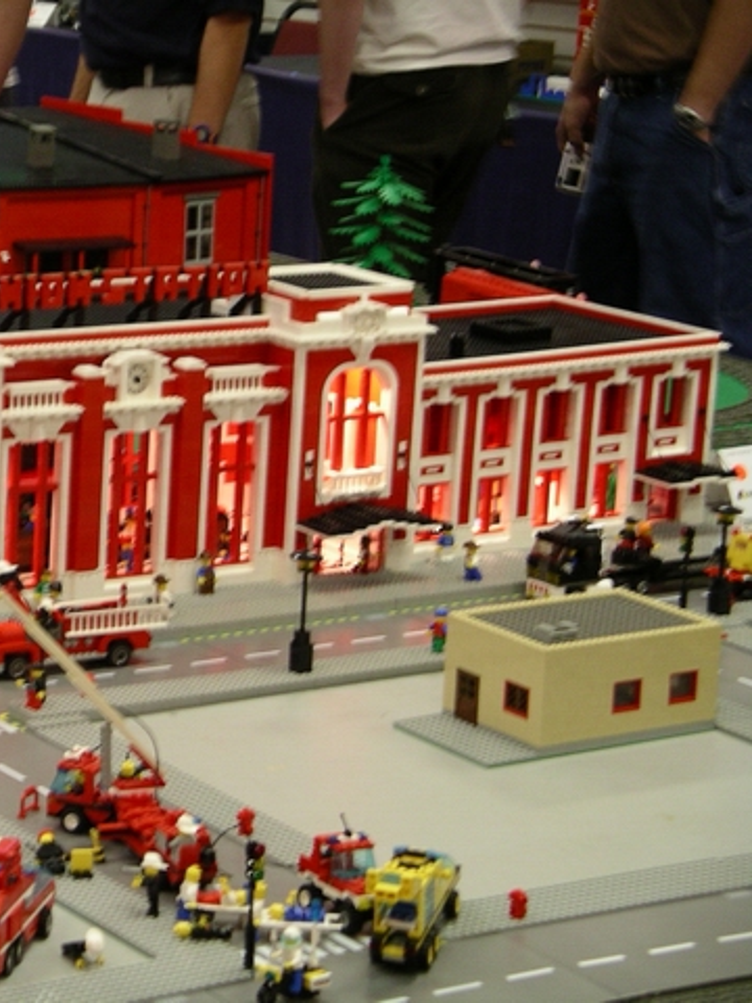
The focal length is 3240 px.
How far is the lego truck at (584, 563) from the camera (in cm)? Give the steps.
Edges: (525, 564), (710, 558)
Physical size: about 18.8 cm
Size in pixels = sqrt((710 - 525)^2 + (564 - 558)^2) = 185 px
Distance = focal length * physical size / size in pixels = 3240 * 18.8 / 185 = 329.3 cm
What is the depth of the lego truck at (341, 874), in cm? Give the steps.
Edges: (342, 814), (342, 930)
Physical size: about 8.3 cm
Size in pixels = 930 - 814 = 116 px
Distance = focal length * physical size / size in pixels = 3240 * 8.3 / 116 = 231.8 cm
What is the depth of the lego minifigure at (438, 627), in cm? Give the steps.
Edges: (440, 606), (436, 653)
Physical size: about 4.5 cm
Size in pixels = sqrt((440 - 436)^2 + (653 - 606)^2) = 47 px
Distance = focal length * physical size / size in pixels = 3240 * 4.5 / 47 = 310.2 cm
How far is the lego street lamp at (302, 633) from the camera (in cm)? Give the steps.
Edges: (307, 549), (300, 674)
Physical size: about 11.5 cm
Size in pixels = sqrt((307 - 300)^2 + (674 - 549)^2) = 125 px
Distance = focal length * physical size / size in pixels = 3240 * 11.5 / 125 = 298.1 cm
